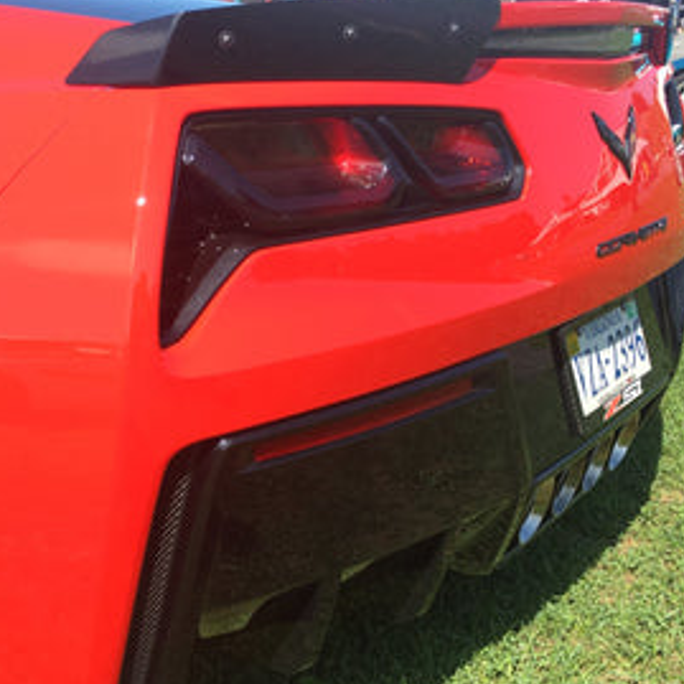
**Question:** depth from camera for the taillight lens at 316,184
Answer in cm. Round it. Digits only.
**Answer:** 187

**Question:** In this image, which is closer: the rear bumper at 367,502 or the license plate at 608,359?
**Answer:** rear bumper

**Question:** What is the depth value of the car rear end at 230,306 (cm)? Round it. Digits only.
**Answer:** 177

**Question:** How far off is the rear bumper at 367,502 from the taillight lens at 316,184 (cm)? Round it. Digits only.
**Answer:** 43

